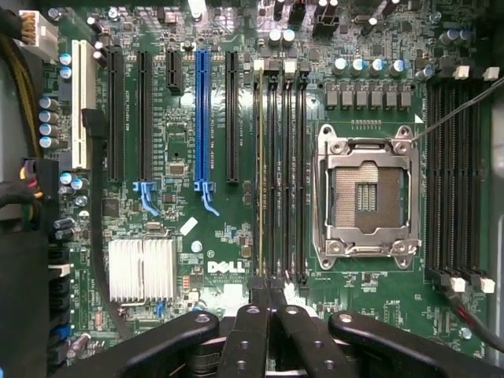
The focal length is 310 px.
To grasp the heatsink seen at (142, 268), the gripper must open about five centimetres.
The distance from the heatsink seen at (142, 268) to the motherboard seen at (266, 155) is twelve centimetres.
